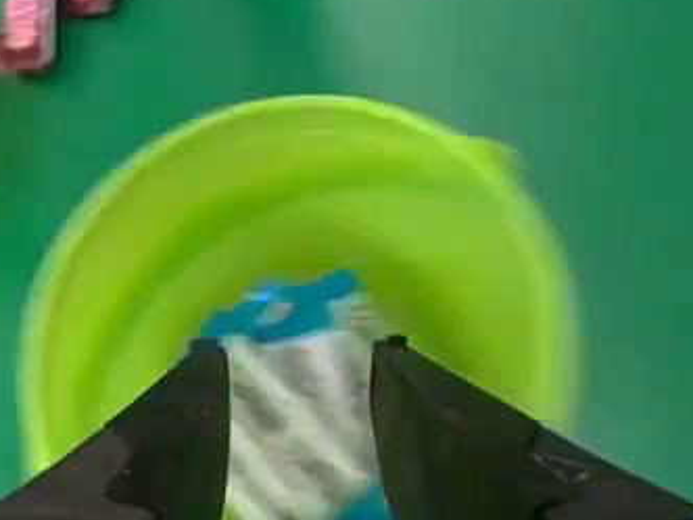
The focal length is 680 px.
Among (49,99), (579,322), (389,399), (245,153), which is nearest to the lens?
(389,399)

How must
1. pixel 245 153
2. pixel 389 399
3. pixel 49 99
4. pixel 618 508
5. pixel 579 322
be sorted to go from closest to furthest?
pixel 618 508
pixel 389 399
pixel 245 153
pixel 579 322
pixel 49 99

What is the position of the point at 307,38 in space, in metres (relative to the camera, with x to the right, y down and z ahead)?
(-0.022, -0.121, 0.369)

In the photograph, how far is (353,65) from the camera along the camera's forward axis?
35.8 centimetres

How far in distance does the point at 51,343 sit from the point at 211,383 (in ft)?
0.407

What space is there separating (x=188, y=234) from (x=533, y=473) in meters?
0.189

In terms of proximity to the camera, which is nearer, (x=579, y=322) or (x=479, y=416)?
(x=479, y=416)

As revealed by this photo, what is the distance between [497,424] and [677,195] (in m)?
0.263

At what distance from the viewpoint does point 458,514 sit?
0.076m

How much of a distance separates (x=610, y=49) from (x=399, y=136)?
0.598 ft

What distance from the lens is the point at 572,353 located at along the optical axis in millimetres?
283

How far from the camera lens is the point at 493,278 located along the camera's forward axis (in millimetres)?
218

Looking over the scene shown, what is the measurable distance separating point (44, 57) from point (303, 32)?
0.152 m

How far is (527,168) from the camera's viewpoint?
0.321 meters

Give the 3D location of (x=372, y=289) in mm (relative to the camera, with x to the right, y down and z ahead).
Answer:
(9, 12, 283)

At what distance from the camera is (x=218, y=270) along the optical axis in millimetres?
259

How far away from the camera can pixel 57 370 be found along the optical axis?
189 millimetres

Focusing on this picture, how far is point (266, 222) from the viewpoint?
256 millimetres

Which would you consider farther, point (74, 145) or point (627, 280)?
point (74, 145)

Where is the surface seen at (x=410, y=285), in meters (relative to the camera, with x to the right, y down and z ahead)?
(0.024, 0.010, 0.273)

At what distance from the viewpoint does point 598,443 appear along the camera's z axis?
0.882ft

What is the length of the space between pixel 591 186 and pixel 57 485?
29.1 centimetres

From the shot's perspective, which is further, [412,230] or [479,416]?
[412,230]
